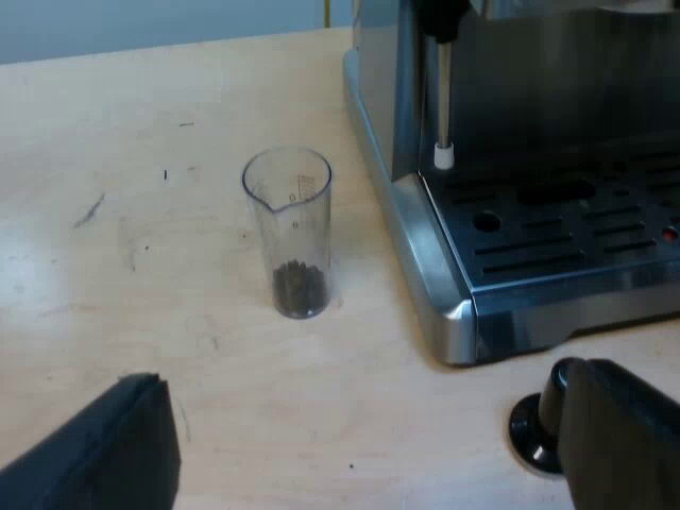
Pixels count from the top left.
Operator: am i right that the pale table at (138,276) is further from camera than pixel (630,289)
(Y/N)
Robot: Y
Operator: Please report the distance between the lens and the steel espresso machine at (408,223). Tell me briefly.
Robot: Seen from the camera, the steel espresso machine at (408,223) lies at a depth of 42.9cm.
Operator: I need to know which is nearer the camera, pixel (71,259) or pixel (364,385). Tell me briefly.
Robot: Weighing pixel (71,259) against pixel (364,385) for camera distance, the nearer is pixel (364,385).
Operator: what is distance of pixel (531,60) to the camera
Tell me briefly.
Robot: The camera sees pixel (531,60) at a depth of 40.8cm.
